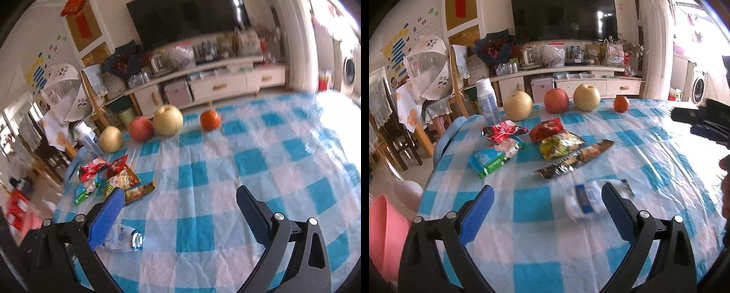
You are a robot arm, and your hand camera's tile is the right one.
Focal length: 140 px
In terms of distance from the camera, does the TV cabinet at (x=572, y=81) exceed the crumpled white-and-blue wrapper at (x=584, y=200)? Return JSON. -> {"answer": true}
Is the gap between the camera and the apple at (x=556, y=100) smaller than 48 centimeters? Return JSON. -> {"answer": true}
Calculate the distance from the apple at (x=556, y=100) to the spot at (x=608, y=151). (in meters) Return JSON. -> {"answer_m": 0.20}
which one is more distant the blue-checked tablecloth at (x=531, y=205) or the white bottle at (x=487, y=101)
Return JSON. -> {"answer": "white bottle"}
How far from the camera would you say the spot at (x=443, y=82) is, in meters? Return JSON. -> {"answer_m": 0.86}
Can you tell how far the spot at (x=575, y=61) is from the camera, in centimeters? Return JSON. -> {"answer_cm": 121}
